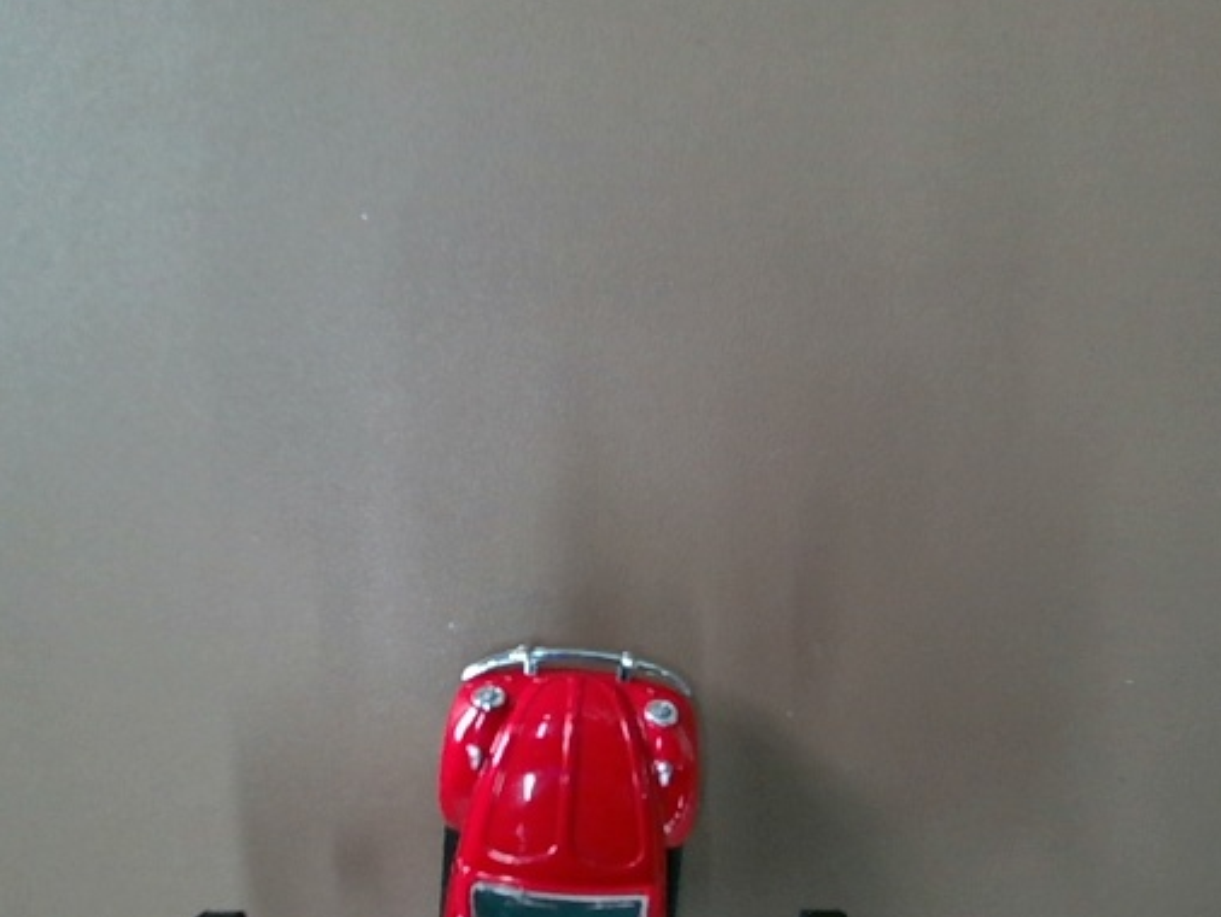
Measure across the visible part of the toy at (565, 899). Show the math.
Actual size: about 3.5 cm
Endpoints: (443, 893), (670, 906)
Size in pixels = sqrt((670 - 443)^2 + (906 - 893)^2) = 227 px
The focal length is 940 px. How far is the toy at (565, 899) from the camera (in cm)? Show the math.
Depth = focal length * actual size / size in pixels = 940 * 3.5 / 227 = 14.5 cm
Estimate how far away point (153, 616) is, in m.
0.176
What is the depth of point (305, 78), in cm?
16.3
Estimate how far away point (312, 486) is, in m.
0.173
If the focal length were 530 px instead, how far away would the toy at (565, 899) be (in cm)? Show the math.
Depth = focal length * actual size / size in pixels = 530 * 3.5 / 227 = 8.2 cm
